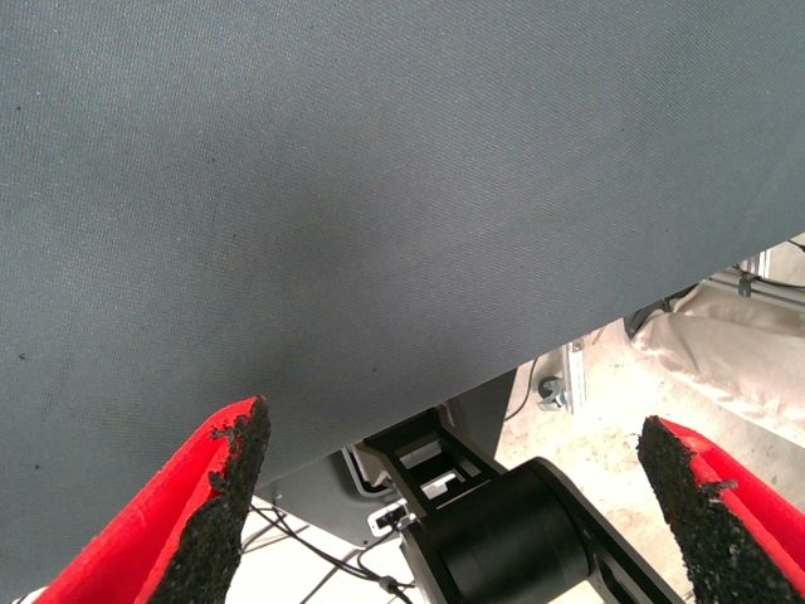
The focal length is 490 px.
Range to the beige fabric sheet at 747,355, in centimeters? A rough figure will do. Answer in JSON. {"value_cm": 102}
